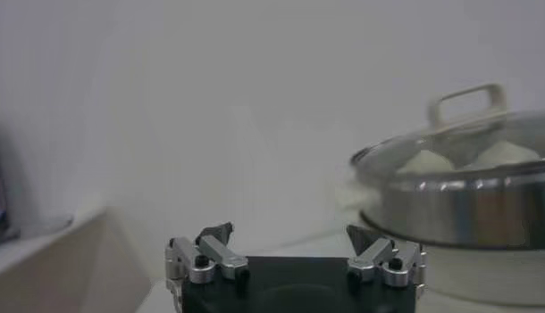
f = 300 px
Query: Depth ordering question: the surface at (485, 30) in front of the lidded steamer at (465, 193) relative to the camera? Write 1 for yes and 0 for no.
Result: 0
Query: Find the depth of the surface at (128, 12). Use m. Reply in plain English.
Result: Roughly 0.627 metres.
Query: From the viewpoint of this shot, is the surface at (281, 242) under 0.34 metres away? Write 1 for yes and 0 for no.
Result: 0
Query: How far is the surface at (190, 17) from where the picture was taken in m? Reply in plain English.
Result: It's about 0.629 metres away.
Query: From this vantage point, how far off is the surface at (168, 294) in m? Reply in plain English.
Result: The camera is 0.583 metres from the surface at (168, 294).
Query: Estimate depth: the surface at (467, 49). Use m. Reply in plain English.
Result: Estimated at 0.660 metres.
Query: please estimate depth for the surface at (68, 226)
Use m. Reply in plain English.
Result: About 0.508 metres from the camera.
Query: I want to know how far the surface at (128, 12) is from the lidded steamer at (465, 193). Use m. Reply in plain English.
Result: Just about 0.691 metres.
